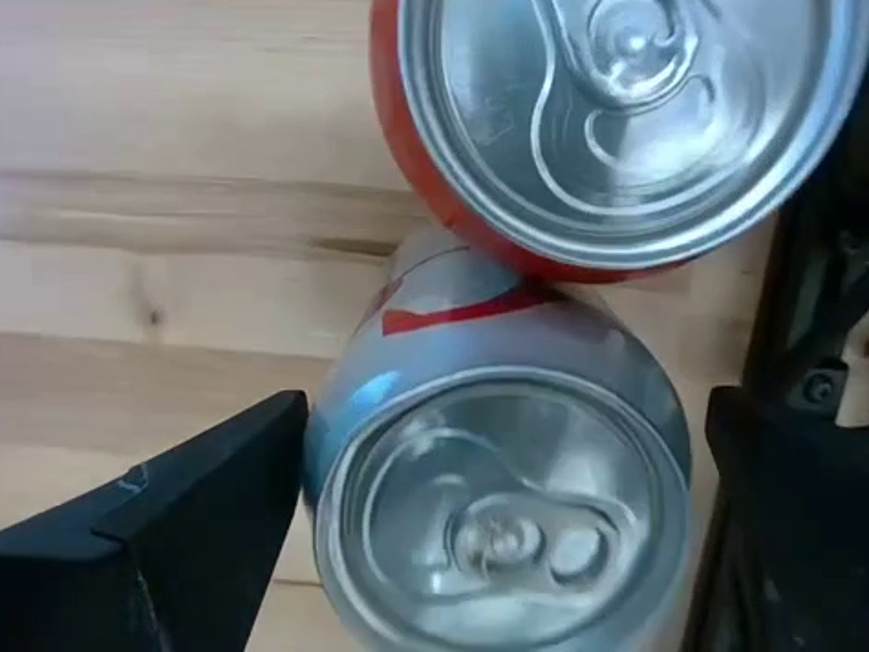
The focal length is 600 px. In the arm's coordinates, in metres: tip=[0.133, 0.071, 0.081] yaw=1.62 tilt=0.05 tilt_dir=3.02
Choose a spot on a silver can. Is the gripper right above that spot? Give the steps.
Silver can: pixel (498, 497)
Spot straight below the gripper: (523, 422)
Error right in the picture ≈ -0.007 m
Error up in the picture ≈ 0.002 m
Picture right, in the arm's axes = (cos(yaw), sin(yaw)) = (cos(1.62), sin(1.62)) = (-0.049, 0.999)
Picture up, in the arm's axes = (-sin(yaw), cos(yaw)) = (-0.999, -0.049)
Move = error right · picture right + error up · picture up = -0.007 · (-0.049, 0.999) + 0.002 · (-0.999, -0.049) = (-0.002, -0.007) m
New position = tip + move = (0.133, 0.071) + (-0.002, -0.007) = (0.131, 0.064) m
Length of the move = √((-0.002)² + (-0.007)²) = 0.007 m
Lined up (within 0.02 m)? 0.007 < 0.02, so yes
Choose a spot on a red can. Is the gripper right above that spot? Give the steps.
Red can: pixel (619, 119)
Spot straight below the gripper: (523, 422)
Error right in the picture ≈ 0.007 m
Error up in the picture ≈ 0.052 m
Picture right, in the arm's axes = (cos(yaw), sin(yaw)) = (cos(1.62), sin(1.62)) = (-0.049, 0.999)
Picture up, in the arm's axes = (-sin(yaw), cos(yaw)) = (-0.999, -0.049)
Move = error right · picture right + error up · picture up = 0.007 · (-0.049, 0.999) + 0.052 · (-0.999, -0.049) = (-0.052, 0.004) m
New position = tip + move = (0.133, 0.071) + (-0.052, 0.004) = (0.081, 0.075) m
Length of the move = √((-0.052)² + 0.004²) = 0.052 m
Lined up (within 0.02 m)? 0.052 ≥ 0.02, so no
